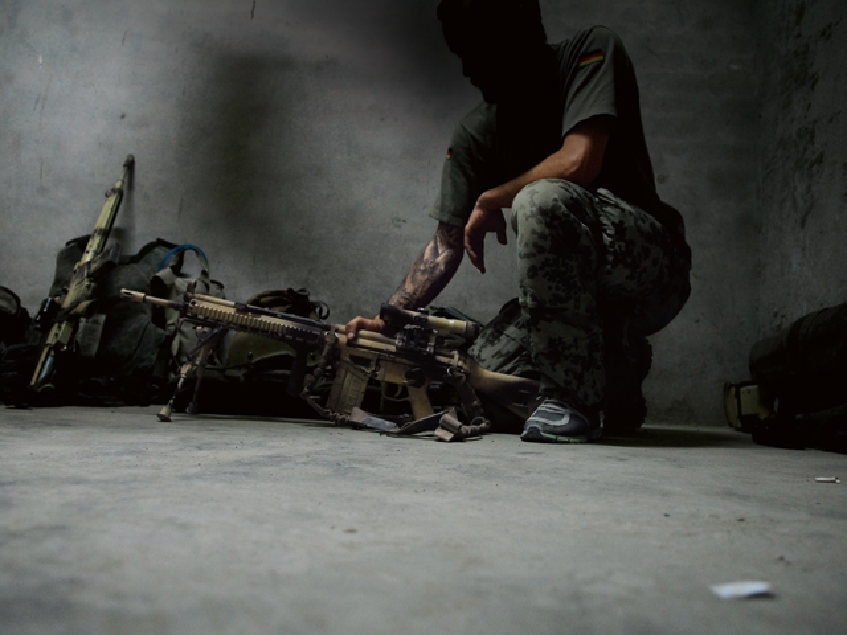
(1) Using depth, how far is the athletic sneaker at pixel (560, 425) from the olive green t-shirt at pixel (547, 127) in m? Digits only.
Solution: 0.76
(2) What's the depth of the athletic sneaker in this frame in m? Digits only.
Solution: 1.79
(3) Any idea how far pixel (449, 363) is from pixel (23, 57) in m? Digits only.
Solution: 2.19
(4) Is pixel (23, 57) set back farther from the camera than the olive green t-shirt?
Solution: Yes.
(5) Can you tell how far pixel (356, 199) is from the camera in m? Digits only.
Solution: 3.02
